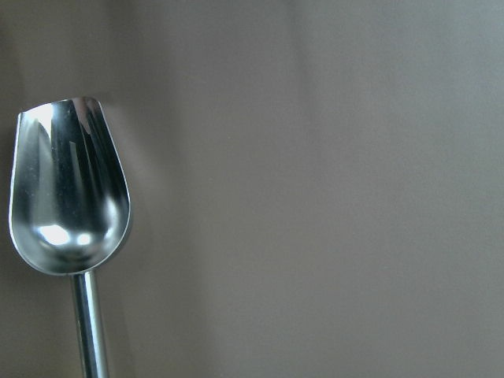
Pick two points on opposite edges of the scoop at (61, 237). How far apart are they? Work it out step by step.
Real size ≈ 8.7 cm
Opposite edges: (12, 237), (124, 237)
Size in pixels = 124 − 12 = 112 px
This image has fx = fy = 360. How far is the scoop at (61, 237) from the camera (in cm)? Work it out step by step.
Distance = focal length × real size / size in pixels = 360 × 8.7 / 112 = 28.0 cm
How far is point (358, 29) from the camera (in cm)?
31.8
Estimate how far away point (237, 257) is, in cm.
33.1
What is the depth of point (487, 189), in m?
0.328
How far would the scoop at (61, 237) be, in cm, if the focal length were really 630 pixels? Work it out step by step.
Distance = focal length × real size / size in pixels = 630 × 8.7 / 112 = 48.9 cm
